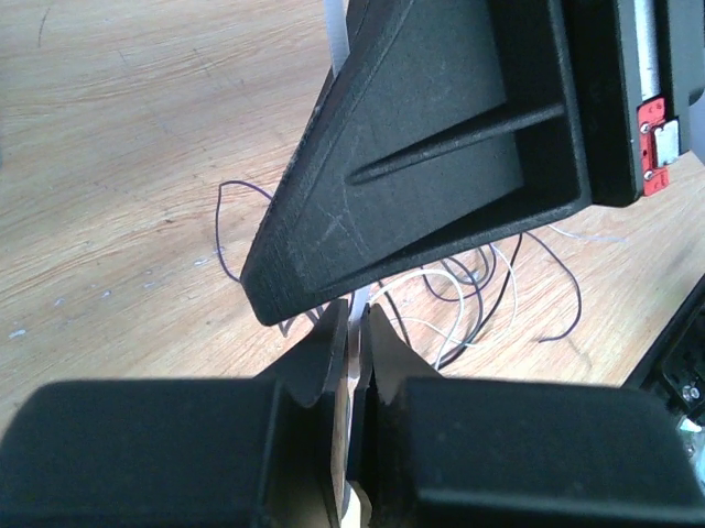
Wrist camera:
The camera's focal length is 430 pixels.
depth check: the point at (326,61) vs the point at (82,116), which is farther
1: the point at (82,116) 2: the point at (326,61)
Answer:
2
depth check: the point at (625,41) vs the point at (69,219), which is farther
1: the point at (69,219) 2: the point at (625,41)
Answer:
1
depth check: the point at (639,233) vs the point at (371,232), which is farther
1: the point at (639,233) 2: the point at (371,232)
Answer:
1
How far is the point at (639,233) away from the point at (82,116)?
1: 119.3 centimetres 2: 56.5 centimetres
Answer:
2
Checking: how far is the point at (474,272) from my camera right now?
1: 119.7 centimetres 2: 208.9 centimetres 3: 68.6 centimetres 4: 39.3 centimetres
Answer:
4
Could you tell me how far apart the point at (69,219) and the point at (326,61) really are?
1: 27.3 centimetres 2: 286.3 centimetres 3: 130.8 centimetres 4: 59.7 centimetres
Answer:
1
